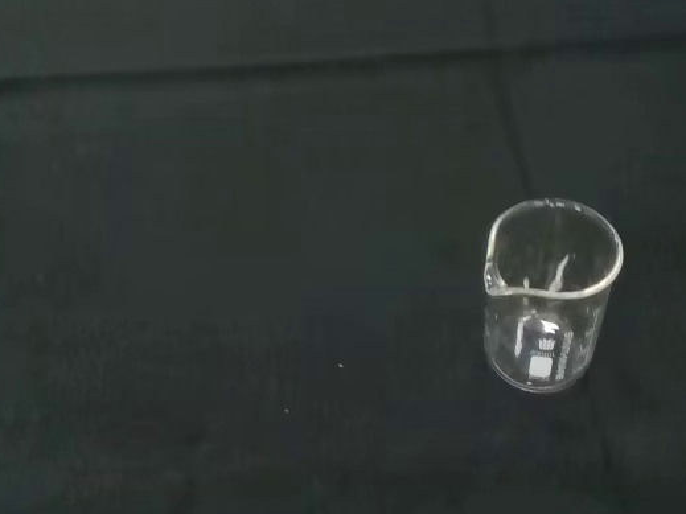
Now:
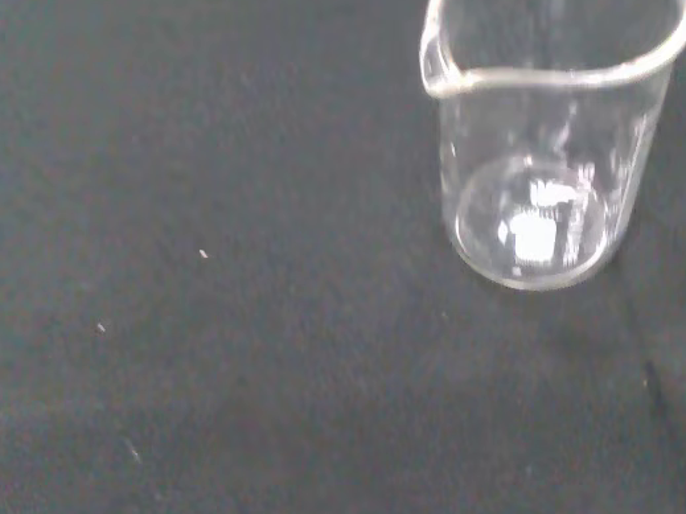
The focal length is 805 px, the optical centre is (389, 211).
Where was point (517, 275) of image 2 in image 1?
[529, 384]
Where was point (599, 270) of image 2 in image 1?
[576, 382]
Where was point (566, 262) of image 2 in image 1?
[557, 379]
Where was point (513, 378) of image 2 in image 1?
[527, 445]
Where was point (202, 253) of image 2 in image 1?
[340, 365]
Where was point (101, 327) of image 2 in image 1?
[287, 408]
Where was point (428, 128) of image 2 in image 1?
[472, 288]
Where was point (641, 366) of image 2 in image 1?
[599, 440]
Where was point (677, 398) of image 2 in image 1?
[618, 459]
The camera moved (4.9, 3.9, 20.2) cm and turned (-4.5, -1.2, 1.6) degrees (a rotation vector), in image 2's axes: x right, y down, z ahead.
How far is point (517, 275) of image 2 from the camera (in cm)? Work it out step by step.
In image 1: (529, 384)
Lens distortion: small
With the camera's turn undone = (529, 384) rotated by (4.5, 1.2, -1.6) degrees = (548, 315)
Shift in y = 315 - 275 = 40 px
Pixels from centre = 315 - 211 = 104 px
Depth = (focal length * move down - pixels from centre * move ahead) / shift = (805 * 3.9 - 104 * 20.2) / 40 = (3139.5 - 2100.8) / 40 = 1038.7 / 40 = 26.0 cm
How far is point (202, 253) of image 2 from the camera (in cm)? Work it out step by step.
In image 1: (340, 365)
Lens distortion: small
With the camera's turn undone = (340, 365) rotated by (4.5, 1.2, -1.6) degrees = (361, 301)
Shift in x = 361 - 202 = 159 px
Pixels from centre = 361 - 389 = -28 px
Depth = (focal length * move right - pixels from centre * move ahead) / shift = (805 * 4.9 - (-28) * 20.2) / 159 = (3944.5 - (-565.6)) / 159 = 4510.1 / 159 = 28.4 cm
